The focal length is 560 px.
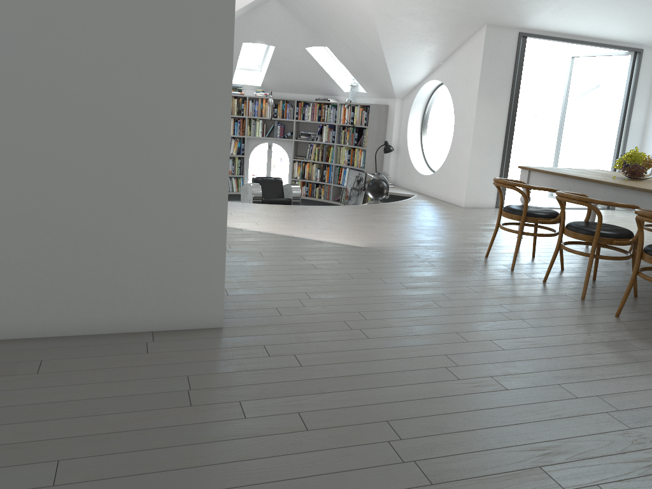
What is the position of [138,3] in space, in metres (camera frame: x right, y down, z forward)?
(-0.86, -1.02, 2.58)

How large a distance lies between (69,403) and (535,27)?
292 inches

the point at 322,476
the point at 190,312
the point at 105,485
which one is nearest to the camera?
the point at 105,485

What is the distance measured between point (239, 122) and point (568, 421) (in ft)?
30.9

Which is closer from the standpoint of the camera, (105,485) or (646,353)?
(105,485)

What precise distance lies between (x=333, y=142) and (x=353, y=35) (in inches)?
113

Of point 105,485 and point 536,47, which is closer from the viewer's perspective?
point 105,485

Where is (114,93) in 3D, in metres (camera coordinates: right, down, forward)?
(-0.98, -0.62, 2.63)

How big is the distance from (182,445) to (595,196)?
3913mm

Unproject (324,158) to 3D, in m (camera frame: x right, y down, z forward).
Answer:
(-0.03, -1.35, 10.95)

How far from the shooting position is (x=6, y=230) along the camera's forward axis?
2609 millimetres

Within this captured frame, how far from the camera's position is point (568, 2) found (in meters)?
7.03

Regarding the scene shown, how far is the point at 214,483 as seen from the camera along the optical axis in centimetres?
179

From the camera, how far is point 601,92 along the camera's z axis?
26.7 meters

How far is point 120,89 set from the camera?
263 cm

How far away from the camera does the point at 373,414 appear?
2276mm

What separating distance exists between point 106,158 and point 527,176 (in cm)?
401

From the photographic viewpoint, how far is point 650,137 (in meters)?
8.54

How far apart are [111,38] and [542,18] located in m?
6.41

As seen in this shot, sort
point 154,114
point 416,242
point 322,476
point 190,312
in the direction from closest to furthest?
point 322,476 → point 154,114 → point 190,312 → point 416,242

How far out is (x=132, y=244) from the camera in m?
2.80

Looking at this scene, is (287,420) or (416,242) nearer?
(287,420)

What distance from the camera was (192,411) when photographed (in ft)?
7.22
